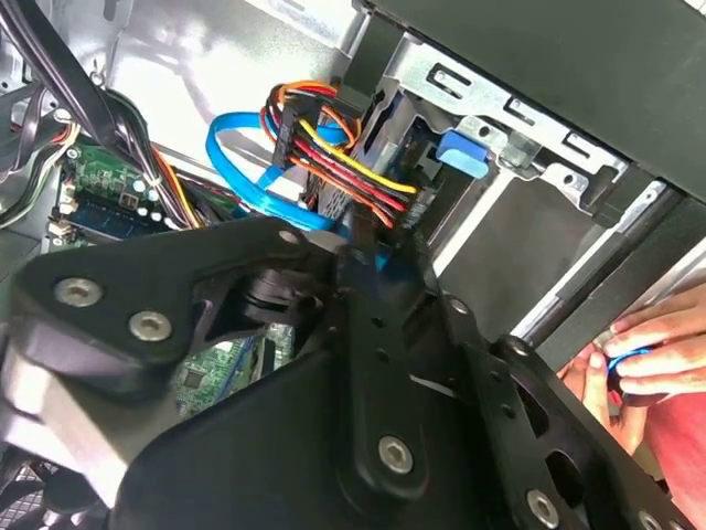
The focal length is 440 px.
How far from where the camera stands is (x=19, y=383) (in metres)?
0.07

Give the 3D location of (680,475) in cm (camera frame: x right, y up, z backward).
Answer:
(41.0, -26.6, -53.9)

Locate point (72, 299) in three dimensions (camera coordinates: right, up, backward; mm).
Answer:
(-44, -6, -68)

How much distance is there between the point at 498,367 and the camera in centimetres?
9.8

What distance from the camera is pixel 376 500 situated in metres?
0.06

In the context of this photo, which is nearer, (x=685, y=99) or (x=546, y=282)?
(x=685, y=99)

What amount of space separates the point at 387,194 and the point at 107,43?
0.526ft

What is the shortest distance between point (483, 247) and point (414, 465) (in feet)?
0.67

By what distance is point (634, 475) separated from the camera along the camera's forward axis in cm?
8.9

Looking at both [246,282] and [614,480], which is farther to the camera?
[246,282]

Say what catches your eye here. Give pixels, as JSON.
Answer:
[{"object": "flat blue SATA cable", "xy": [256, 197]}]

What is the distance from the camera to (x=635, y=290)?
0.509ft

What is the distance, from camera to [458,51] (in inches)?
4.29

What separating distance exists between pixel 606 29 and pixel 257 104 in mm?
219

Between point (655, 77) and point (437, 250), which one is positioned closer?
point (655, 77)

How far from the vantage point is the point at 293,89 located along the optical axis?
153mm

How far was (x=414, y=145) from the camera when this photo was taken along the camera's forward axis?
0.15 m

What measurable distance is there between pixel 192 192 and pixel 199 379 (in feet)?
0.72
